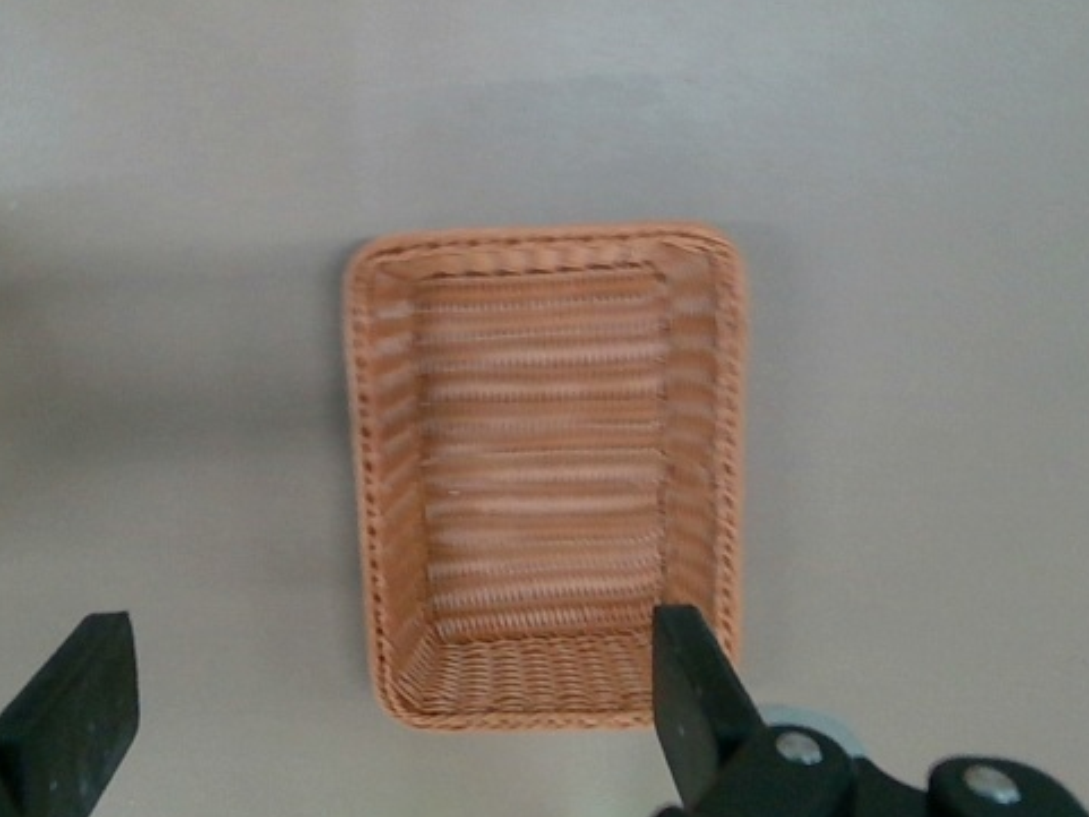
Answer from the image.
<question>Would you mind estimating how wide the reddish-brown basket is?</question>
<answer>Somewhere near 24.1 centimetres.</answer>
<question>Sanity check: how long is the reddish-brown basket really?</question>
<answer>About 33.9 centimetres, I think.</answer>
